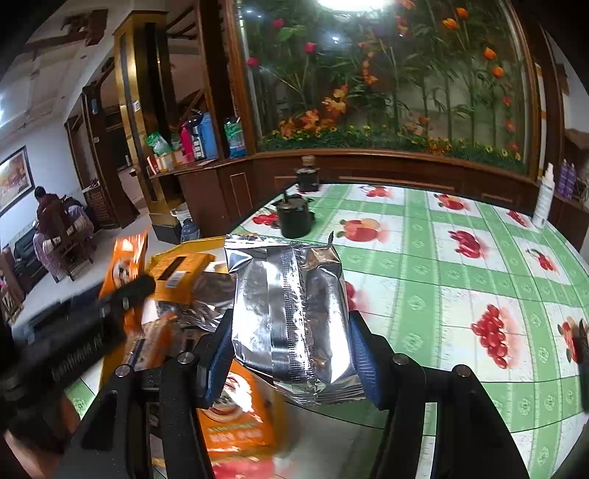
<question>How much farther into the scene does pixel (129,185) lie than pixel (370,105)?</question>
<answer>~2285 mm</answer>
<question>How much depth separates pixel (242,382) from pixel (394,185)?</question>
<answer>~380 mm</answer>
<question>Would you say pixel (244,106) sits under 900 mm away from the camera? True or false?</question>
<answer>False</answer>
